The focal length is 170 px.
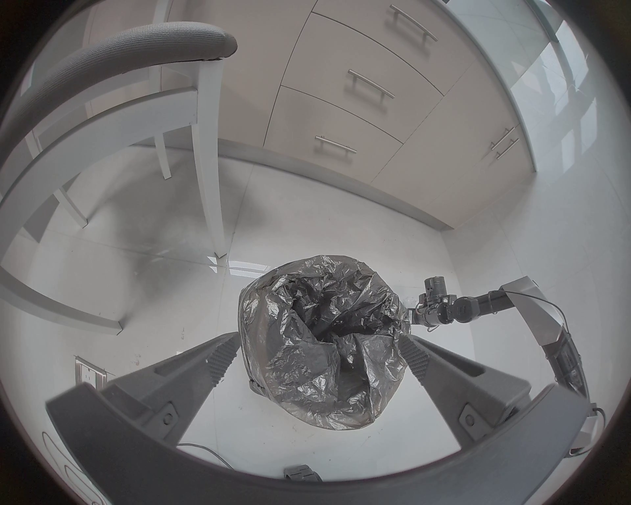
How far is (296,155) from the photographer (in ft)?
1.842

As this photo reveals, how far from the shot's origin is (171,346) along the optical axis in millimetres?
278

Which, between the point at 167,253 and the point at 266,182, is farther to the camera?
the point at 266,182

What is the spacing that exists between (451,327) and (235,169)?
4.084ft

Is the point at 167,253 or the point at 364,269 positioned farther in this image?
the point at 167,253

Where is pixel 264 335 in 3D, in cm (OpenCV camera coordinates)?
(-5.4, 8.8, 16.7)

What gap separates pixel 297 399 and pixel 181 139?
2.764ft

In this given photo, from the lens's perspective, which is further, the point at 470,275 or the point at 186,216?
the point at 470,275

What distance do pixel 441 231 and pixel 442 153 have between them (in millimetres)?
742

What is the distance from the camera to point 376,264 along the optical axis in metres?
0.647

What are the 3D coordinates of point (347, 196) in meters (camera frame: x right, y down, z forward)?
(0.153, -0.268, 0.775)

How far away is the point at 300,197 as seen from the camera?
0.644 meters

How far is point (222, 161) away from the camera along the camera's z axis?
575mm

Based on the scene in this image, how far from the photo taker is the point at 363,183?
0.737 metres

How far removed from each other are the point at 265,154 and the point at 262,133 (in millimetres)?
117

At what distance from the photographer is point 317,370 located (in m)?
0.161

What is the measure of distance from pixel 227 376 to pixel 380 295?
37.6 cm

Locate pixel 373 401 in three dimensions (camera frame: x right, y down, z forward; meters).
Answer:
(0.074, 0.187, 0.165)

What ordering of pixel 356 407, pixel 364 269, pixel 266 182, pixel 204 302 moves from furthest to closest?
pixel 266 182
pixel 204 302
pixel 364 269
pixel 356 407

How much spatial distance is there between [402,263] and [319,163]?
0.554 meters

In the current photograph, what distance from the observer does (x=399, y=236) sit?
810 millimetres

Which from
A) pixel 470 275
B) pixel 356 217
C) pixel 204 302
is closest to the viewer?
pixel 204 302

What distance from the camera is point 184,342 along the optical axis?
29.7cm
